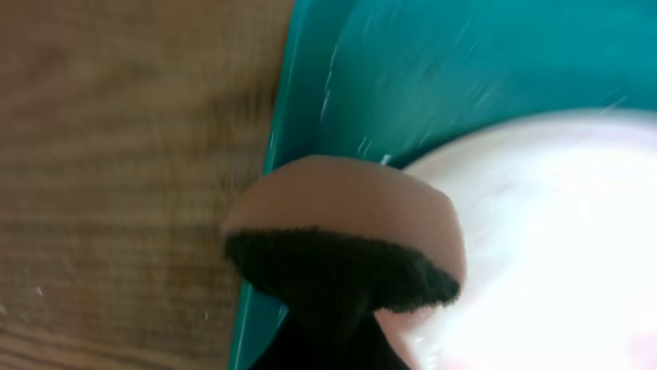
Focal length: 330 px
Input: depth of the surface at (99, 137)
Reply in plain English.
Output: About 135 mm.
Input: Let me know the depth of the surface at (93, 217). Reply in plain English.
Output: It's roughly 140 mm from the lens.
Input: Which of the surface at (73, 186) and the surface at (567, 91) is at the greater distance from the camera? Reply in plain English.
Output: The farther one is the surface at (73, 186).
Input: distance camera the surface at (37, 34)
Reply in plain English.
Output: Depth: 131 mm.
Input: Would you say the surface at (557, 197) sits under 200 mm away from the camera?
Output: Yes
